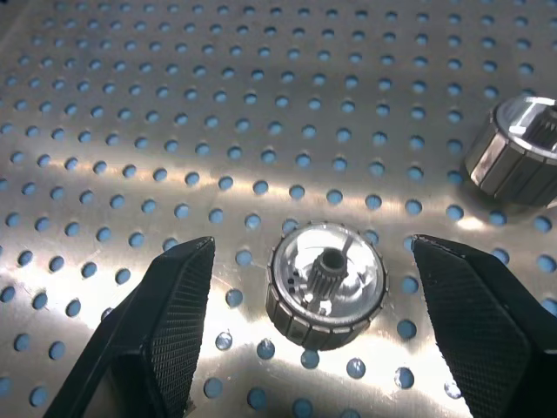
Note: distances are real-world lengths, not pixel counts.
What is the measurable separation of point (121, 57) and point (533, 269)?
0.272 m

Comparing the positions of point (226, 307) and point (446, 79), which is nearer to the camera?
point (226, 307)

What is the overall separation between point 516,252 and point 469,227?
2.3cm

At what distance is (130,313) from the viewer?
6.5cm

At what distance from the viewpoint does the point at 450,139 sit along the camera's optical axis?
0.187m

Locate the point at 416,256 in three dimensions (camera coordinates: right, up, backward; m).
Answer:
(0.042, -0.014, -0.102)

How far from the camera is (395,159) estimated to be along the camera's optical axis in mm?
184

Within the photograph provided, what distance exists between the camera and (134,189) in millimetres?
187

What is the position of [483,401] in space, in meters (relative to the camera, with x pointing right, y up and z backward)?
(0.042, -0.039, -0.068)

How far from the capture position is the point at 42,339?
0.502 feet

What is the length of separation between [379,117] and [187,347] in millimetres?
166

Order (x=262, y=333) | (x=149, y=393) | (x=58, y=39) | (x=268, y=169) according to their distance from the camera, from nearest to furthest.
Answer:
(x=149, y=393) → (x=262, y=333) → (x=268, y=169) → (x=58, y=39)

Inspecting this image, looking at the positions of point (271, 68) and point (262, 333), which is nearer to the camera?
point (262, 333)

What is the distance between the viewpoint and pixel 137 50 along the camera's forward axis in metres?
0.236

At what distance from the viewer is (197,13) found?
0.248 metres

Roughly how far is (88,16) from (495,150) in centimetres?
28.8

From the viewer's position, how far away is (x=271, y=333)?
5.93 inches

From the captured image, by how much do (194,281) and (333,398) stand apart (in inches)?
3.54

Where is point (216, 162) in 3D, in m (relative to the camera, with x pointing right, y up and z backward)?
(-0.032, 0.026, -0.192)

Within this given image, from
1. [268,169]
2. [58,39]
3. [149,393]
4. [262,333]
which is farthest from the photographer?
[58,39]

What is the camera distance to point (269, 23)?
0.774 ft

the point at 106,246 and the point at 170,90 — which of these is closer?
the point at 106,246

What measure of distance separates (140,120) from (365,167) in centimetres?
13.6
